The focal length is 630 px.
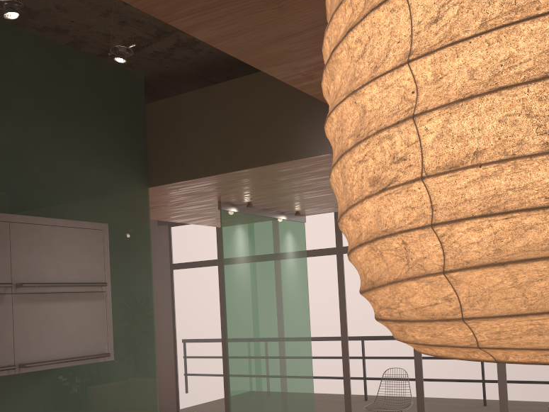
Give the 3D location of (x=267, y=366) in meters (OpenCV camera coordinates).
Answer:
(-0.06, 1.38, 5.27)

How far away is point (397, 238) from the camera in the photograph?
0.36 metres

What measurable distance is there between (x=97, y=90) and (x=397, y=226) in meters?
3.97

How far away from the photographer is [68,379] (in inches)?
140

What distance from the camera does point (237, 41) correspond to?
246cm

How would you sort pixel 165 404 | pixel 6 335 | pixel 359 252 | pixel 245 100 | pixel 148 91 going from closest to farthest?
1. pixel 359 252
2. pixel 6 335
3. pixel 245 100
4. pixel 148 91
5. pixel 165 404

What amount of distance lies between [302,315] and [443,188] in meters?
5.64

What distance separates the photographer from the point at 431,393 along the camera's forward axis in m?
7.50

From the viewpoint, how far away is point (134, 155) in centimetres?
426

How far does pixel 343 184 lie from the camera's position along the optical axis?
42 cm

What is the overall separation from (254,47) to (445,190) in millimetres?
2292

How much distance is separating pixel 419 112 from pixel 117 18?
3544 millimetres

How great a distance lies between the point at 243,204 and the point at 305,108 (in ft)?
5.57

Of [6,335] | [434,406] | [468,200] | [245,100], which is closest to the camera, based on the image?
[468,200]

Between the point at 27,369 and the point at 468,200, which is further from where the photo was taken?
the point at 27,369

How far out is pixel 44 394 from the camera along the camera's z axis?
3.41 meters

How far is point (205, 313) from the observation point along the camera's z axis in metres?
9.58

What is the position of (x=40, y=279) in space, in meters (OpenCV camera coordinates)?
(-1.14, 0.36, 3.07)

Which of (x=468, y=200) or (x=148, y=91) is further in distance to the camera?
(x=148, y=91)

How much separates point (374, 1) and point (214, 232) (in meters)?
9.32

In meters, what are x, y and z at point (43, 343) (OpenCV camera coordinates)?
(-1.12, 0.67, 3.02)

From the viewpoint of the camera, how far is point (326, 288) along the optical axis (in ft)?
27.7

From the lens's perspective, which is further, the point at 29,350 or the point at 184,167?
the point at 184,167
